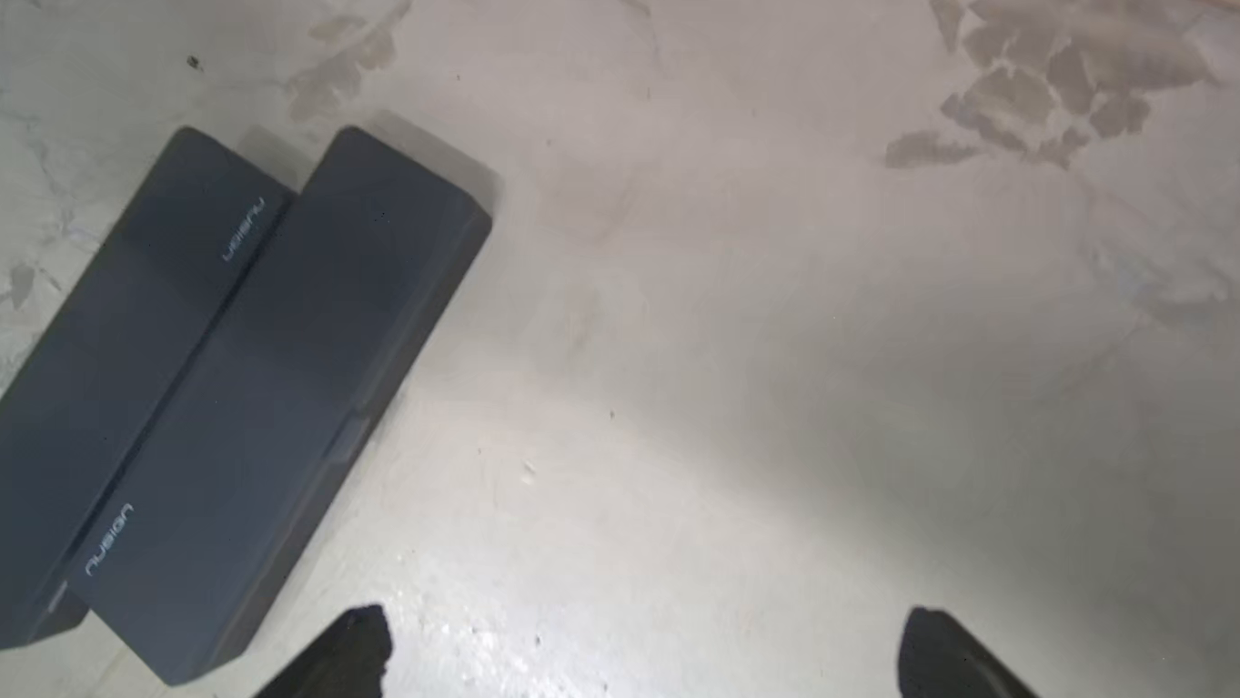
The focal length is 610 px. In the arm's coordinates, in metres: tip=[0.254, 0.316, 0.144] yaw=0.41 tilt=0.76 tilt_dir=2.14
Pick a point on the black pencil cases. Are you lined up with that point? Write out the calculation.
Black pencil cases: pixel (204, 401)
Where the gripper would land if it went straight down: (699, 563)
Offset right in the image: about -0.189 m
Offset up in the image: about 0.054 m
Image right, in the arm's axes = (cos(yaw), sin(yaw)) = (cos(0.41), sin(0.41)) = (0.917, 0.399)
Image up, in the arm's axes = (-sin(yaw), cos(yaw)) = (-0.399, 0.917)
Move = offset right * image right + offset up * image up = -0.189 * (0.917, 0.399) + 0.054 * (-0.399, 0.917) = (-0.195, -0.026) m
Target = tip + move = (0.254, 0.316) + (-0.195, -0.026) = (0.059, 0.290) m
Distance to move = sqrt((-0.195)^2 + (-0.026)^2) = 0.197 m
Lined up (within 0.02 m)? 0.197 >= 0.02, so no
